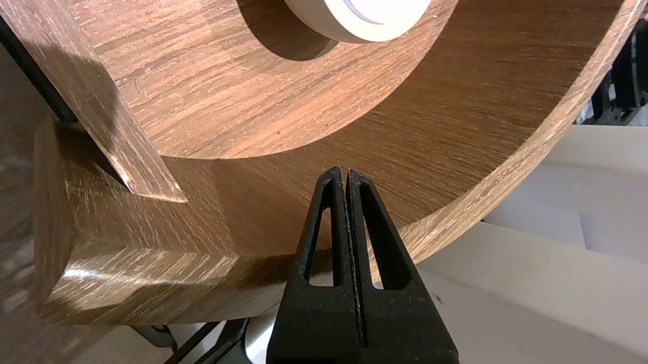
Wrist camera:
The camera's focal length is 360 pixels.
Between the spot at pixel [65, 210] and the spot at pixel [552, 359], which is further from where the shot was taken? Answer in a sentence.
Between the spot at pixel [552, 359] and the spot at pixel [65, 210], the object deeper in the scene is the spot at pixel [552, 359].
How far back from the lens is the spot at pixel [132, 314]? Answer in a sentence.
The distance from the camera to the spot at pixel [132, 314] comes out to 3.1 inches.
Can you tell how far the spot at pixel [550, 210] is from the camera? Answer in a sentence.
The depth at the spot at pixel [550, 210] is 10.0 inches.
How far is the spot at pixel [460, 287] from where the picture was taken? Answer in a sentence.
From the lens, the spot at pixel [460, 287] is about 7.4 inches away.
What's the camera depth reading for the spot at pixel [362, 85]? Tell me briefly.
The spot at pixel [362, 85] sits 9.5 inches from the camera.
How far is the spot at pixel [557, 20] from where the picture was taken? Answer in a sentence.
In camera coordinates, the spot at pixel [557, 20] has a depth of 8.5 inches.
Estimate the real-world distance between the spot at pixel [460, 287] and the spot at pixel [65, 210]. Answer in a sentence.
From the spot at pixel [460, 287] to the spot at pixel [65, 210] it is 7.0 inches.
